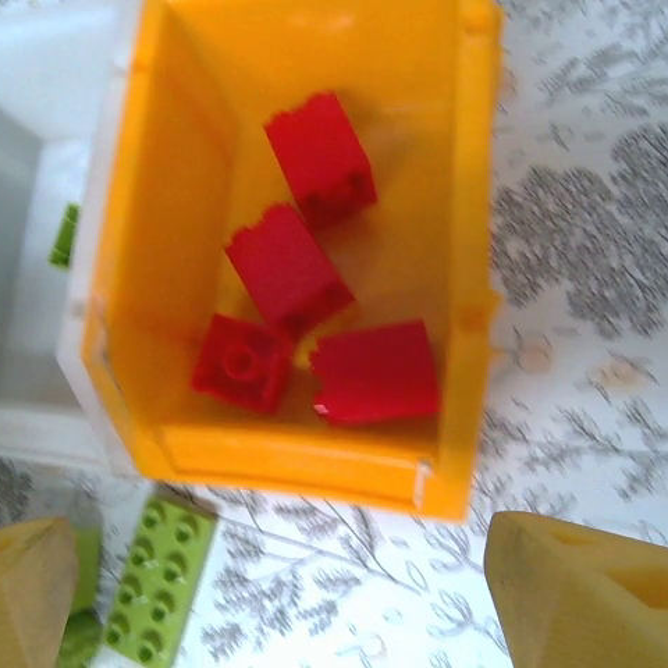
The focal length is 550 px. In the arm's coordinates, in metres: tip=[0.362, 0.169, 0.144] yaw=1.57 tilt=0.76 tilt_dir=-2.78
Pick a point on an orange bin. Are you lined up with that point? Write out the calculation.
Orange bin: pixel (458, 279)
Spot straight below the gripper: (370, 510)
Offset right in the image ≈ 0.034 m
Offset up in the image ≈ 0.061 m
Image right, in the arm's axes = (cos(yaw), sin(yaw)) = (cos(1.57), sin(1.57)) = (0.001, 1.000)
Image up, in the arm's axes = (-sin(yaw), cos(yaw)) = (-1.000, 0.001)
Move = offset right × image right + offset up × image up = 0.034 × (0.001, 1.000) + 0.061 × (-1.000, 0.001) = (-0.061, 0.034) m
New position = tip + move = (0.362, 0.169) + (-0.061, 0.034) = (0.301, 0.203) m
Distance to move = √((-0.061)² + 0.034²) = 0.070 m
Lined up (within 0.02 m)? 0.070 ≥ 0.02, so no
